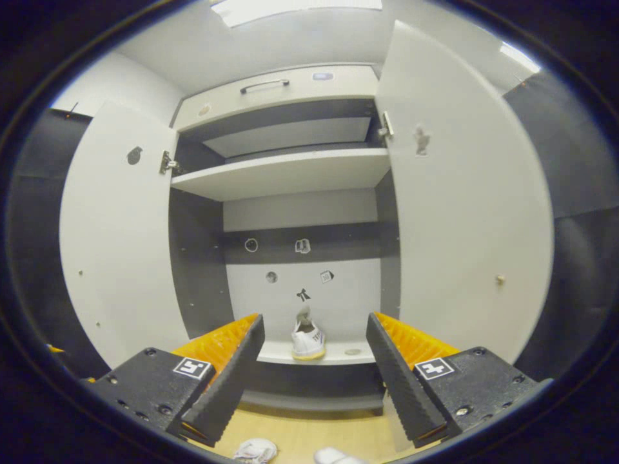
Of the spot at pixel (320, 81) and the spot at pixel (358, 316), the camera is closer to the spot at pixel (320, 81).
The distance from the camera to the spot at pixel (220, 247) is 25.4 in.
From where the picture was taken, the spot at pixel (284, 168) is about 15.6 in away.
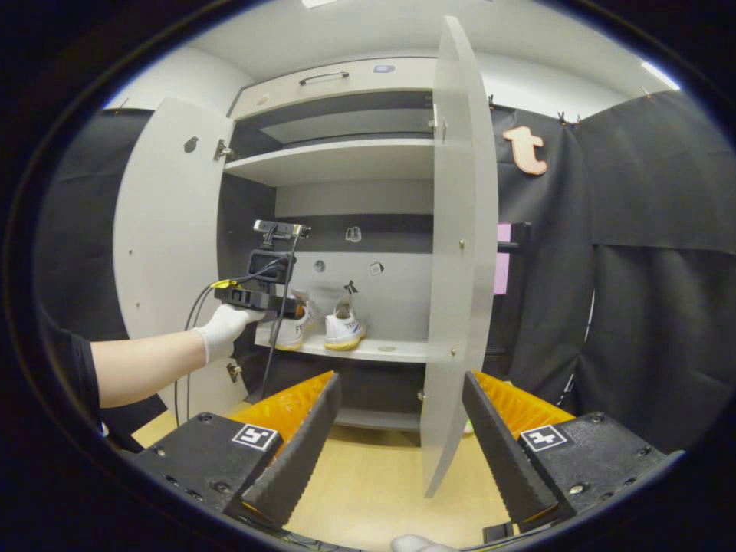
Of the spot at pixel (479, 325) and the spot at pixel (565, 271), the camera is closer to the spot at pixel (479, 325).
The distance from the camera to the spot at pixel (346, 147) is 15.6 in.
From where the picture was taken, the spot at pixel (192, 326) is about 16.4 in away.
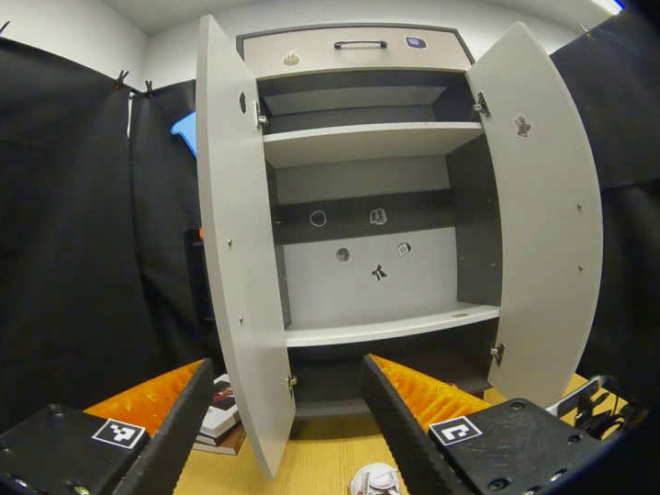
Of the spot at pixel (429, 245) and the spot at pixel (108, 43), the camera is closer to the spot at pixel (429, 245).
The distance from the camera to the spot at pixel (269, 68) is 20.6 in.
From where the picture was taken, the spot at pixel (413, 249) is about 31.2 in away.
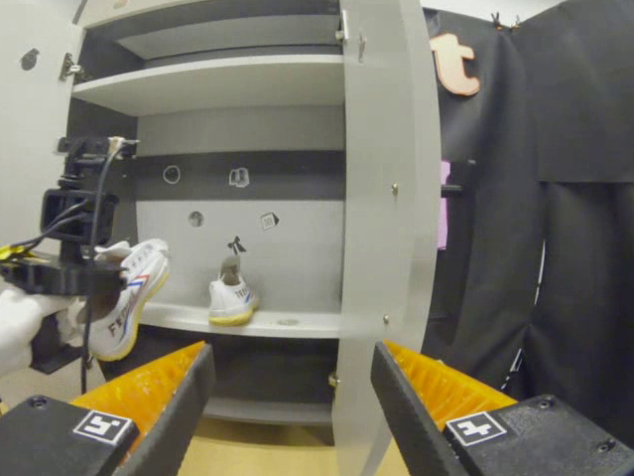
Of the spot at pixel (418, 441) and the spot at pixel (489, 292), the camera is closer to the spot at pixel (418, 441).
The distance from the camera to the spot at pixel (491, 276) is 37.6 in.
From where the picture was taken, the spot at pixel (243, 42) is about 21.8 in away.
